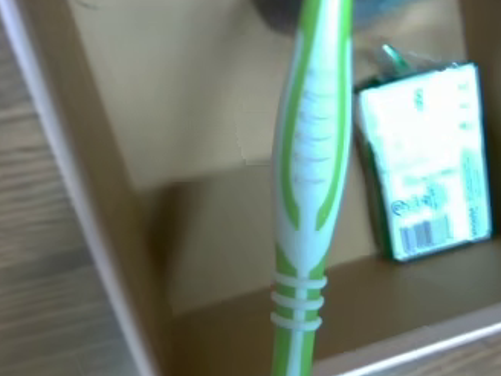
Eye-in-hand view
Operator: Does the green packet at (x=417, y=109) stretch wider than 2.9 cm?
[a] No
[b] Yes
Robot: b
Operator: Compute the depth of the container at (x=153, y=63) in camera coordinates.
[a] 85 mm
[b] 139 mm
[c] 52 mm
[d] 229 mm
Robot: d
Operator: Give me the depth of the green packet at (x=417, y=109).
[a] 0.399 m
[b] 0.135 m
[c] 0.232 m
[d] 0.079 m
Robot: c
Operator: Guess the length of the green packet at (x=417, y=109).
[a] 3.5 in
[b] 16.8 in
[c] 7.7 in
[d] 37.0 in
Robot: a
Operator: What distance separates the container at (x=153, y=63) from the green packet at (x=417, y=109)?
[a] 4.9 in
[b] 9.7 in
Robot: a
